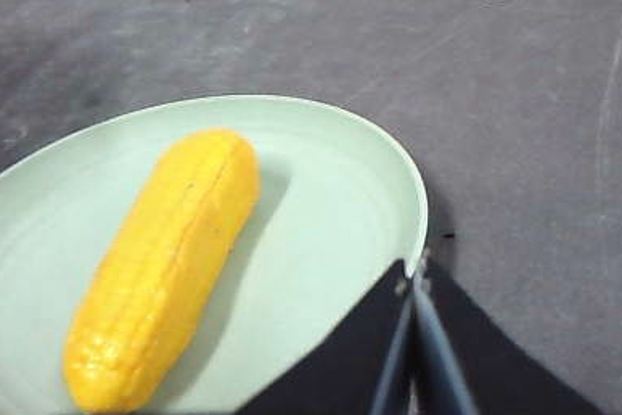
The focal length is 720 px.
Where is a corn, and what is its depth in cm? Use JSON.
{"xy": [135, 322], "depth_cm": 23.4}
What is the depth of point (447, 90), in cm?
40.9
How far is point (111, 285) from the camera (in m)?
0.244
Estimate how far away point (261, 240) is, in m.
0.311
